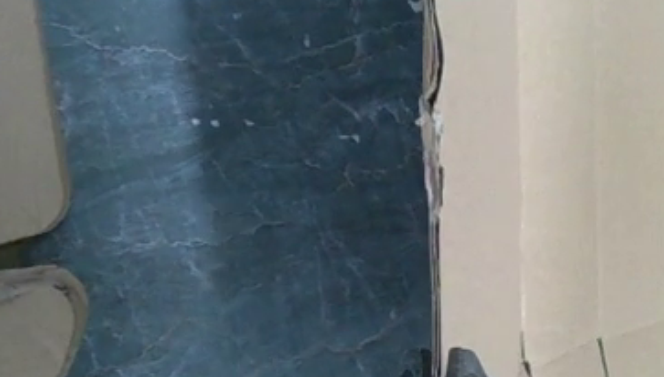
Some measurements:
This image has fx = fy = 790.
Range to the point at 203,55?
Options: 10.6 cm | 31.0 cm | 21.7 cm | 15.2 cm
31.0 cm
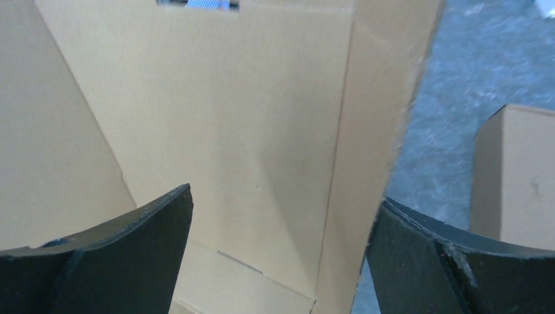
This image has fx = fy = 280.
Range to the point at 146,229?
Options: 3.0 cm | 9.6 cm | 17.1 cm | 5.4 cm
9.6 cm
